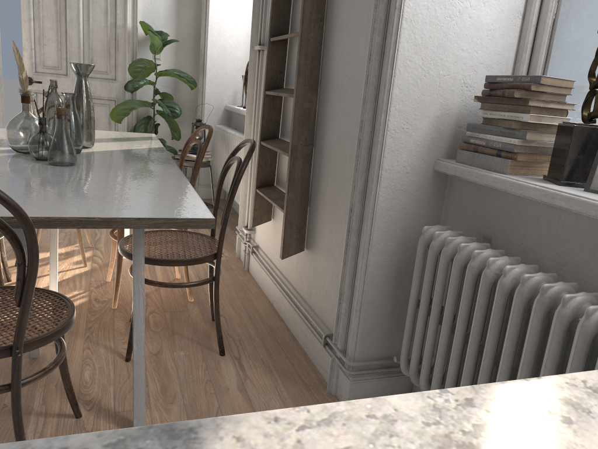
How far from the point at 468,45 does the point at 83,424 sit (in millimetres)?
1788

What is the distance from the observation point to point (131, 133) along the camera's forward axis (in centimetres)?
327

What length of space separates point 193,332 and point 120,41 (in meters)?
3.66

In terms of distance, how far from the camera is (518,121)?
4.91ft

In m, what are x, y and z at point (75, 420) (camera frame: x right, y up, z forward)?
(-0.75, -0.64, 1.74)

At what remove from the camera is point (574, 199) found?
4.10 feet

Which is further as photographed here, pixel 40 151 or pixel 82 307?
pixel 82 307

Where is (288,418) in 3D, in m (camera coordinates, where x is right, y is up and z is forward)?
(-0.01, -0.11, 0.30)

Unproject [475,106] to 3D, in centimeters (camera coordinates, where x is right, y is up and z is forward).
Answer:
(61, 42, 178)

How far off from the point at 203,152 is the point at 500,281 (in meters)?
1.67

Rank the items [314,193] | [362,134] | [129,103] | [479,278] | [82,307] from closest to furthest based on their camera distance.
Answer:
[479,278]
[362,134]
[314,193]
[82,307]
[129,103]

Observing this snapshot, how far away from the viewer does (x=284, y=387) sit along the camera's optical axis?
2.05m

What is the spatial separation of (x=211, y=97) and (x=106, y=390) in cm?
364

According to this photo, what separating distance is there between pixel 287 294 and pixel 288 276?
10 cm

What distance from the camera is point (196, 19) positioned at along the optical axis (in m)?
5.14

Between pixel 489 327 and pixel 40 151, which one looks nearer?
pixel 489 327

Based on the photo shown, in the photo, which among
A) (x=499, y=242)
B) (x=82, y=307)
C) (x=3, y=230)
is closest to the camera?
(x=3, y=230)

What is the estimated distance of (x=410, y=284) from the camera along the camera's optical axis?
6.23ft

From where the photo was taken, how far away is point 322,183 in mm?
2216

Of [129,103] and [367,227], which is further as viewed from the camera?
[129,103]

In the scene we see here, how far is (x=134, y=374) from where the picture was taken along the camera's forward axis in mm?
1707

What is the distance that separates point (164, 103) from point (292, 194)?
2.94 m

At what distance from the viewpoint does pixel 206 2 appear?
4.86m
